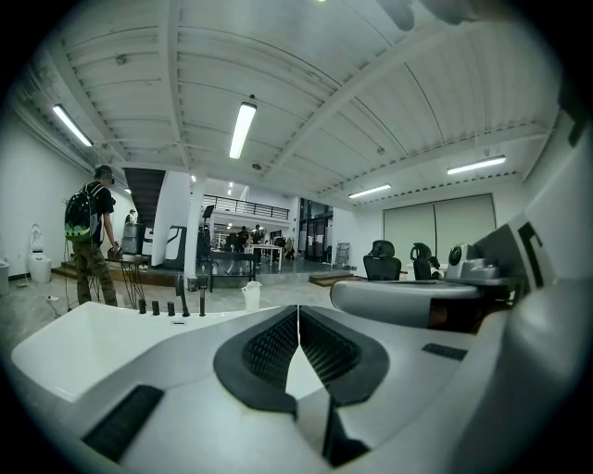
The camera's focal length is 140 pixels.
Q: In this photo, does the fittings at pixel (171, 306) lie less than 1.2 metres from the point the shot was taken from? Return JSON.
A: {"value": true}
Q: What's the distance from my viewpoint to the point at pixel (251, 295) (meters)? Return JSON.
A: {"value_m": 0.90}
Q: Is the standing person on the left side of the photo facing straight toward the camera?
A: No, that person is turned away from the camera.
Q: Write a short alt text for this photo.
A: A fisheye view of a large indoor workspace with strip lights on a white ceiling, seen from behind a dark gripper.
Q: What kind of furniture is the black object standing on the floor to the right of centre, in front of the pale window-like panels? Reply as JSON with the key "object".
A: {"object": "office chair"}
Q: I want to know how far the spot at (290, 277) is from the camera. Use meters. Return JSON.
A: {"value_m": 3.94}
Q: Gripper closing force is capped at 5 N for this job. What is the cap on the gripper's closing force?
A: 5 N
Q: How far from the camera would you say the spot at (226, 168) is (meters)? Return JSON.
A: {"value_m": 3.07}
